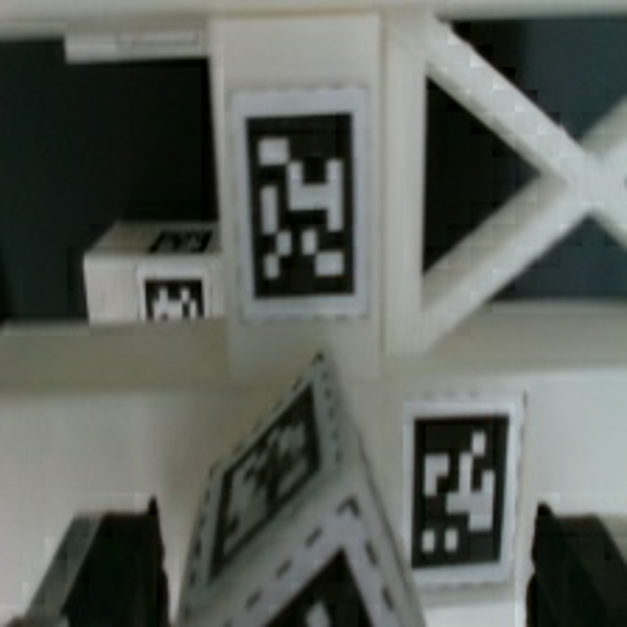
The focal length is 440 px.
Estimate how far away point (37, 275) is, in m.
0.186
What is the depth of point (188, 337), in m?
0.101
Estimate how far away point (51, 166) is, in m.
0.177
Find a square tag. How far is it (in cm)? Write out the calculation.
Position in the image: (300, 158)
Opposite edges: (239, 204), (365, 204)
Size in pixels = 365 - 239 = 126 px
Physical size: about 2.4 cm
Depth = focal length * physical size / size in pixels = 440 * 2.4 / 126 = 8.4 cm
